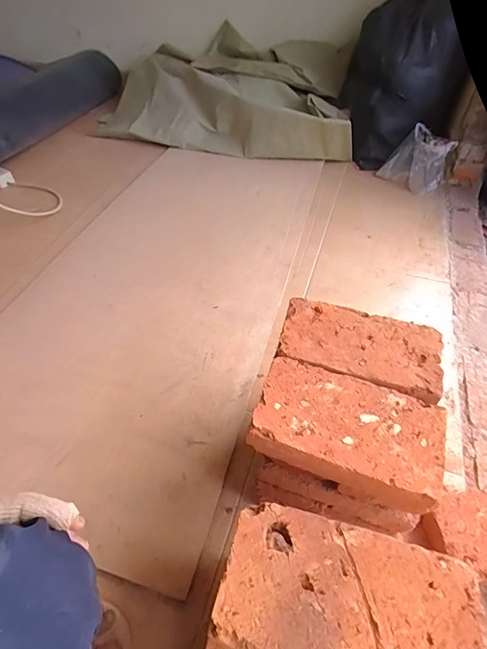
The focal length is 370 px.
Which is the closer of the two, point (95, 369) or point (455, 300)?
point (95, 369)

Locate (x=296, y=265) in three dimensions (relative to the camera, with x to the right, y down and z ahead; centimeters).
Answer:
(13.2, -14.8, 92.8)

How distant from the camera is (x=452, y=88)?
43.06 inches

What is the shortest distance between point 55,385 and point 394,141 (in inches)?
47.68

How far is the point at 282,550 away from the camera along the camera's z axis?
30.2cm

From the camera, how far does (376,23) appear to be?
110.2 centimetres

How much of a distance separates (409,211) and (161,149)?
89.2cm

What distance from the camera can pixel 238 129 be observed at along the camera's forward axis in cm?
132.6

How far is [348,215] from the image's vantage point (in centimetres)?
106.8

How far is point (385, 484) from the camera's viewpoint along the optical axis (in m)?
0.348

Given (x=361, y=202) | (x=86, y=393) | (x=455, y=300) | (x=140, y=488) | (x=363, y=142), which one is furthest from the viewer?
(x=363, y=142)

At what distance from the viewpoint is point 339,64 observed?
134.2 centimetres

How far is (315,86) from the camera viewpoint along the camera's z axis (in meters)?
1.332

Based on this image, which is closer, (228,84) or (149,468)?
(149,468)

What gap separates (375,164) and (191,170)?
622 millimetres

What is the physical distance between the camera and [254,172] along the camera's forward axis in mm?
1214

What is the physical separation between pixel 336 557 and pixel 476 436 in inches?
18.16

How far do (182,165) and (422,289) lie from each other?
2.948ft

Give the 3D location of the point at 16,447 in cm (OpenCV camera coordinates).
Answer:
(-37.7, 20.5, 60.9)

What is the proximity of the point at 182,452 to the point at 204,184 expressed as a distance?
0.868m

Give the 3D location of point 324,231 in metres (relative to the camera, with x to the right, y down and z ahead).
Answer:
(0.222, -0.255, 1.016)

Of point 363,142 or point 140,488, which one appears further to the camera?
point 363,142

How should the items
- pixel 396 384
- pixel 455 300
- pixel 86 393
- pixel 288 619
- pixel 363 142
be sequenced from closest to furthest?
pixel 288 619, pixel 396 384, pixel 86 393, pixel 455 300, pixel 363 142
